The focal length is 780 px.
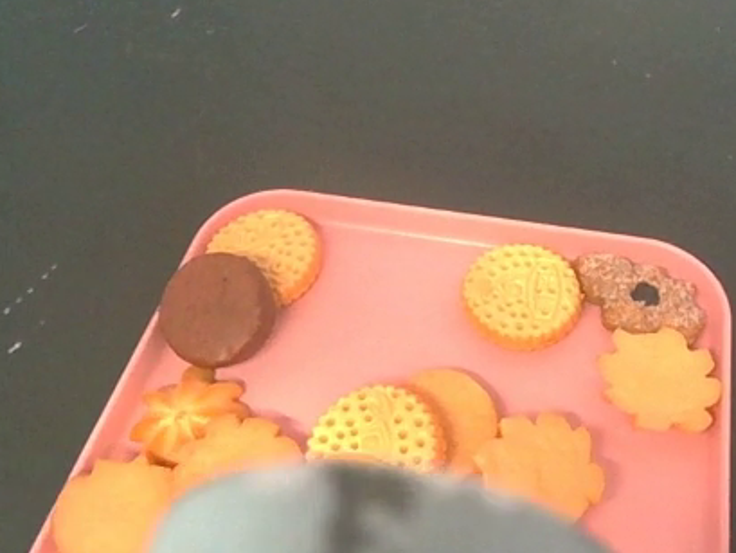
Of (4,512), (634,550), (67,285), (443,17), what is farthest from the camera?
(443,17)

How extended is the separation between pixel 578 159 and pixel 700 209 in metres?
0.061

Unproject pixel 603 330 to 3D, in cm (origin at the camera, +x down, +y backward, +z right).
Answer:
(2.1, -29.8, 9.3)

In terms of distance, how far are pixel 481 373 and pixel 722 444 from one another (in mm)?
89

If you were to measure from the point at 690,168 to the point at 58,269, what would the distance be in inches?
11.32

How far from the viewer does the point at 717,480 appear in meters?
0.249

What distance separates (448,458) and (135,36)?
1.045 ft

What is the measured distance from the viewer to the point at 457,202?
35.1 centimetres

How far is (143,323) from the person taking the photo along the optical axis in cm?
33.3

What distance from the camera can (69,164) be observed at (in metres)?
0.398

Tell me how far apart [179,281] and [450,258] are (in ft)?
0.360

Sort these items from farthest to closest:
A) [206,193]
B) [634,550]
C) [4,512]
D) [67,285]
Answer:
[206,193] > [67,285] > [4,512] > [634,550]

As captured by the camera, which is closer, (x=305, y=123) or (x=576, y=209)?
(x=576, y=209)

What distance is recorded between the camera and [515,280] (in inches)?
12.01

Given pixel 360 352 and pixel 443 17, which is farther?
pixel 443 17

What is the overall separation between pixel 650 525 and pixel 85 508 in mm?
186

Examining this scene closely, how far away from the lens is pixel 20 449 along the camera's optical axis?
0.999ft

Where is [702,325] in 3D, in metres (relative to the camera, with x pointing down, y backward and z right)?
(0.019, -0.285, 0.128)

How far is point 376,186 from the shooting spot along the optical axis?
0.363 m

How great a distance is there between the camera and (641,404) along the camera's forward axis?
0.871 ft

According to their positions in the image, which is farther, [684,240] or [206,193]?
[206,193]

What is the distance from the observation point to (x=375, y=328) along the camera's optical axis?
313mm

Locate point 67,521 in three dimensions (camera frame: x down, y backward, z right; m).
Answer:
(0.080, -0.264, -0.097)
